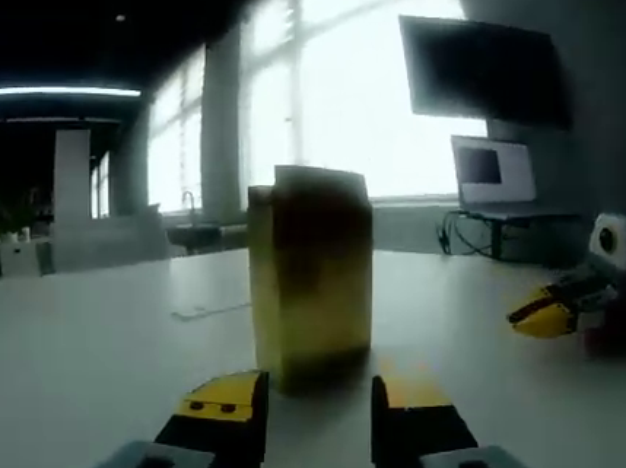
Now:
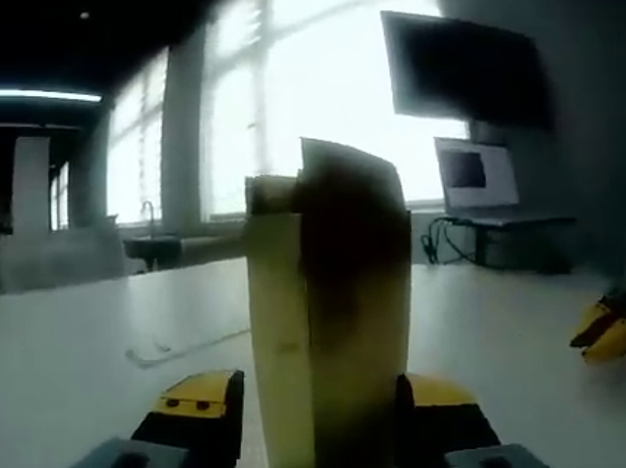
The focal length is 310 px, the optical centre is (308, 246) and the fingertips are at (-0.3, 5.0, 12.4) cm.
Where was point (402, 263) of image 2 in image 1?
[365, 260]
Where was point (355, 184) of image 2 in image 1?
[318, 196]
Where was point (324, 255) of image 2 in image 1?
[296, 256]
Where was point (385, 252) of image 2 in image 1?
[353, 253]
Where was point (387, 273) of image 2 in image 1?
[353, 270]
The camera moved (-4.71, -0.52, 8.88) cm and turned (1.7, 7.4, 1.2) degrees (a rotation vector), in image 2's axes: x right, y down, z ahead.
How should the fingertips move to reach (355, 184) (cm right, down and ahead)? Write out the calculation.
In image 1: (318, 196)
Lens distortion: small
With the camera's turn undone = (318, 196) rotated by (-1.7, -7.4, -1.2) degrees = (277, 205)
Shift in x = 277 - 355 = -78 px
Pixels from centre = 277 - 308 = -31 px
Depth = (focal length * move right - pixels from centre * move ahead) / shift = (310 * (-4.71) - (-31) * 8.88) / (-78) = (-1460.1 - (-275.28)) / (-78) = -1184.82 / (-78) = 15.2 cm
Right of the camera = (x - centre x) * depth / focal length = (355 - 308) * 15.2 / 310 = 2.3 cm
Down from the camera = (y - centre y) * depth / focal length = (184 - 246) * 15.2 / 310 = -3.0 cm
Offset = (right, down, depth) - fingertips = (2.3, -3.0, 15.2) - (-0.3, 5.0, 12.4) = (2.6, -8.0, 2.8) cm
Between the fingers? no
